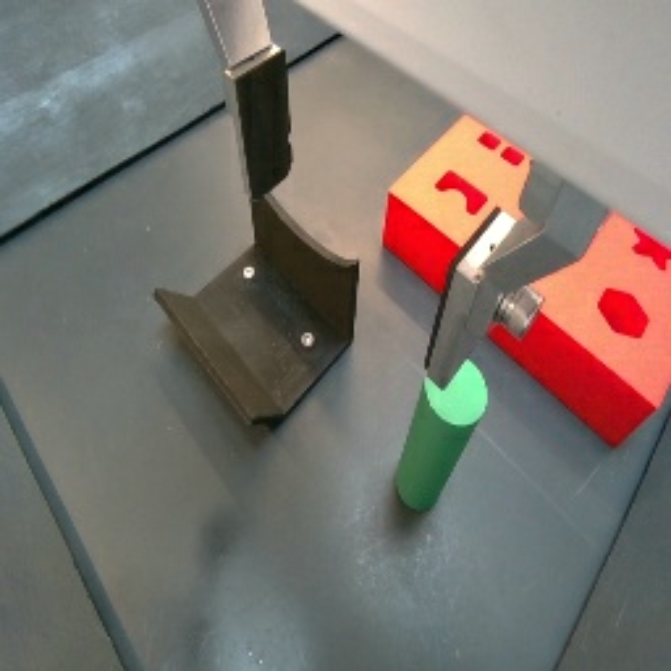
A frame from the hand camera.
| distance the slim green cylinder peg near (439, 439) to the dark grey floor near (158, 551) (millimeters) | 191 |
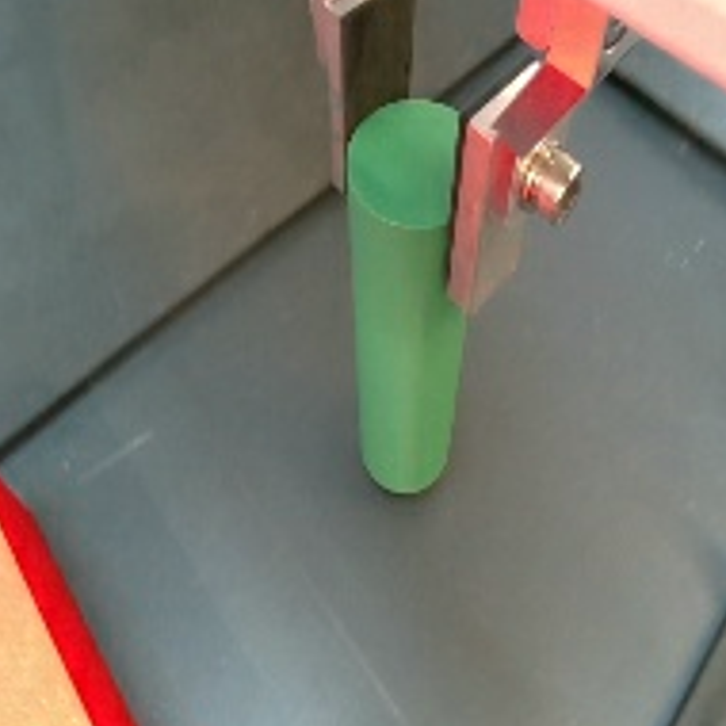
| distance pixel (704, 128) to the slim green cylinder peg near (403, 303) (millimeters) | 225 |
